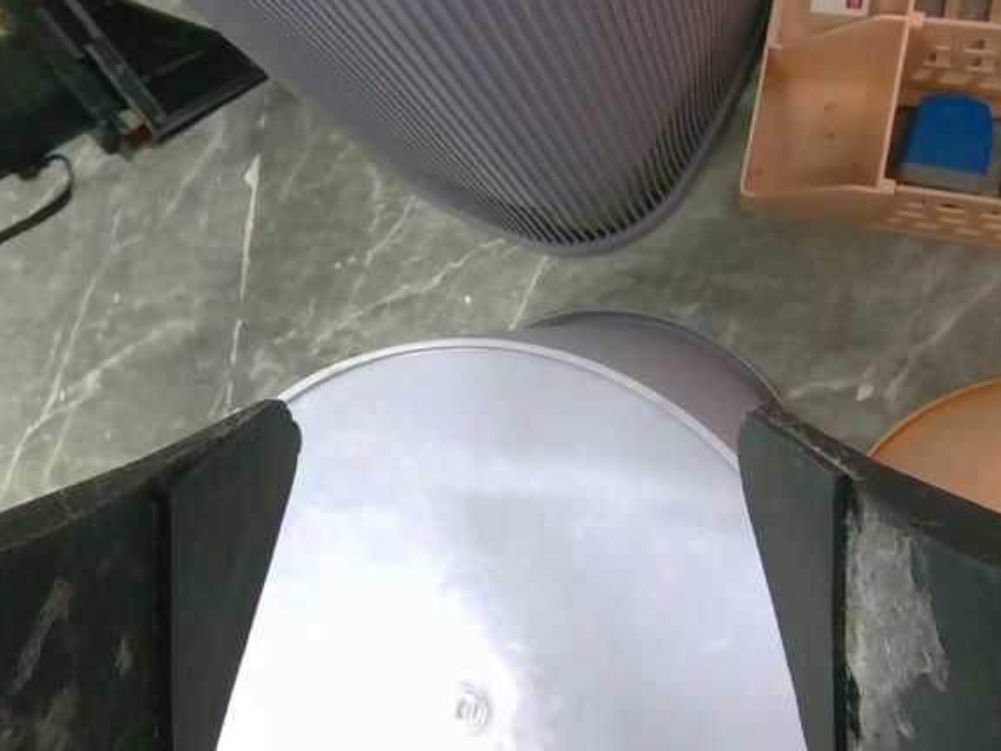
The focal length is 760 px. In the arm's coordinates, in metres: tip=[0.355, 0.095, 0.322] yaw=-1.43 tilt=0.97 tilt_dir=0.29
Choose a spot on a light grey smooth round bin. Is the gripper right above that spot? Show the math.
Light grey smooth round bin: pixel (517, 603)
Where the gripper would land: (558, 414)
Gap right in the picture ≈ -0.011 m
Gap up in the picture ≈ -0.048 m
Picture right, in the arm's axes = (cos(yaw), sin(yaw)) = (cos(-1.43), sin(-1.43)) = (0.140, -0.990)
Picture up, in the arm's axes = (-sin(yaw), cos(yaw)) = (0.990, 0.140)
Move = gap right × picture right + gap up × picture up = -0.011 × (0.140, -0.990) + (-0.048) × (0.990, 0.140) = (-0.049, 0.004) m
Goal = tip + move = (0.355, 0.095) + (-0.049, 0.004) = (0.306, 0.099) m
Distance to move = √((-0.049)² + 0.004²) = 0.049 m
Lined up (within 0.02 m)? 0.049 ≥ 0.02, so no
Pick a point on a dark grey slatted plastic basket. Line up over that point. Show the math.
Dark grey slatted plastic basket: pixel (522, 46)
Where the gripper would land: (558, 414)
Gap right in the picture ≈ -0.014 m
Gap up in the picture ≈ 0.106 m
Picture right, in the arm's axes = (cos(yaw), sin(yaw)) = (cos(-1.43), sin(-1.43)) = (0.140, -0.990)
Picture up, in the arm's axes = (-sin(yaw), cos(yaw)) = (0.990, 0.140)
Move = gap right × picture right + gap up × picture up = -0.014 × (0.140, -0.990) + 0.106 × (0.990, 0.140) = (0.103, 0.029) m
Goal = tip + move = (0.355, 0.095) + (0.103, 0.029) = (0.458, 0.124) m
Distance to move = √(0.103² + 0.029²) = 0.107 m
Lined up before moving (within 0.02 m)? 0.107 ≥ 0.02, so no
